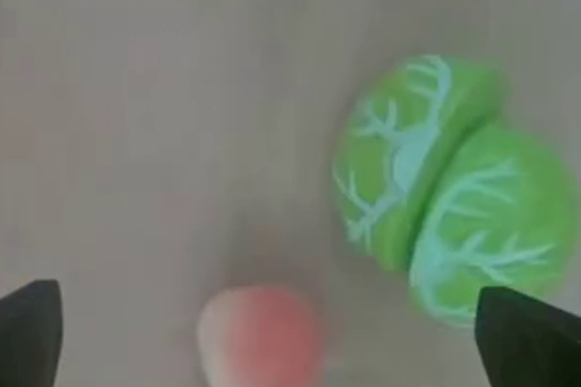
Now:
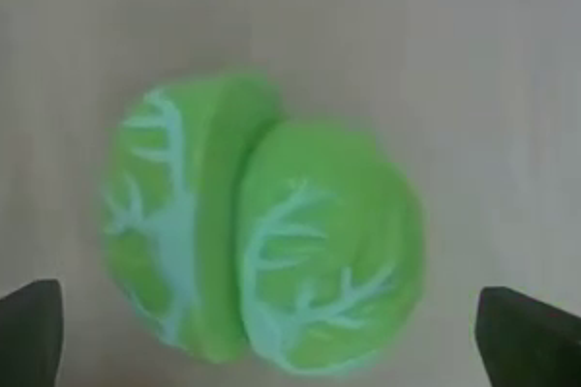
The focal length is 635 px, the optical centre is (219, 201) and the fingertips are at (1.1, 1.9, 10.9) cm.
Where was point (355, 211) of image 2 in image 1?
[539, 197]
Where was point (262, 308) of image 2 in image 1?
[434, 241]
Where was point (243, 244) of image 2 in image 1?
[442, 188]
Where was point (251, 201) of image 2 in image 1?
[461, 162]
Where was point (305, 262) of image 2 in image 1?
[487, 216]
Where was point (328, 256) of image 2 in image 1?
[506, 219]
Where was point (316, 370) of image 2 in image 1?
[449, 310]
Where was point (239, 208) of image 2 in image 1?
[455, 159]
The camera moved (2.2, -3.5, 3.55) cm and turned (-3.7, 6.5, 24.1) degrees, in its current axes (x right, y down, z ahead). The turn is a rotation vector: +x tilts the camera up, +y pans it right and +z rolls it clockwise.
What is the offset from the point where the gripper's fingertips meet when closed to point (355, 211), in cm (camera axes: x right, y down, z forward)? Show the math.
In image 1: (539, 197)
Lens distortion: small
With the camera's turn undone = (539, 197) rotated by (3.7, -6.5, -24.1) degrees = (421, 47)
Parallax in y = 47 - 211 = -164 px
Pixels from centre = 47 - 201 = -154 px
Depth = (focal length * move down - pixels from centre * move ahead) / parallax = (635 * (-3.5) - (-154) * 3.55) / (-164) = (-2222.5 - (-546.7)) / (-164) = -1675.8 / (-164) = 10.2 cm
Right of the camera = (x - centre x) * depth / focal length = (355 - 219) * 10.2 / 635 = 2.2 cm
Down from the camera = (y - centre y) * depth / focal length = (211 - 201) * 10.2 / 635 = 0.2 cm
From the fingertips = (right, down, depth) - fingertips = (2.2, 0.2, 10.2) - (1.1, 1.9, 10.9) = (1.1, -1.7, -0.7) cm
Is that point where the fingertips would close? no
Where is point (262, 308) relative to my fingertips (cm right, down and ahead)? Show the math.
In image 1: (434, 241)
Lens distortion: small
With the camera's turn undone = (434, 241) rotated by (3.7, -6.5, -24.1) degrees = (348, 127)
Parallax in y = 127 - 308 = -181 px
Pixels from centre = 127 - 201 = -74 px
Depth = (focal length * move down - pixels from centre * move ahead) / parallax = (635 * (-3.5) - (-74) * 3.55) / (-181) = (-2222.5 - (-262.7)) / (-181) = -1959.8 / (-181) = 10.8 cm
Right of the camera = (x - centre x) * depth / focal length = (262 - 219) * 10.8 / 635 = 0.7 cm
Down from the camera = (y - centre y) * depth / focal length = (308 - 201) * 10.8 / 635 = 1.8 cm
From the fingertips = (right, down, depth) - fingertips = (0.7, 1.8, 10.8) - (1.1, 1.9, 10.9) = (-0.4, -0.1, -0.1) cm
Is that point where the fingertips would close? yes
